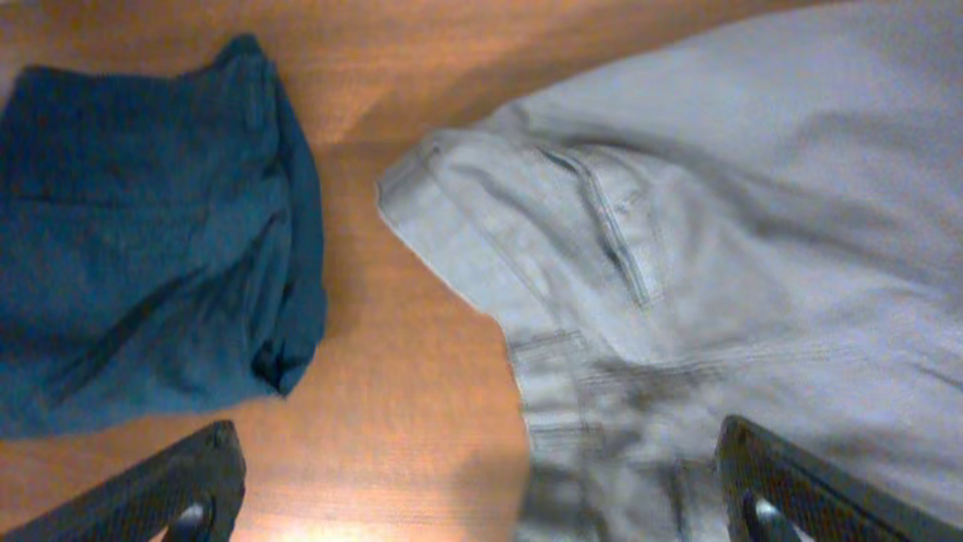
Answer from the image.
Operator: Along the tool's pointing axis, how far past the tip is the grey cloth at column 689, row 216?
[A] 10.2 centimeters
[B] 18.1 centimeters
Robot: B
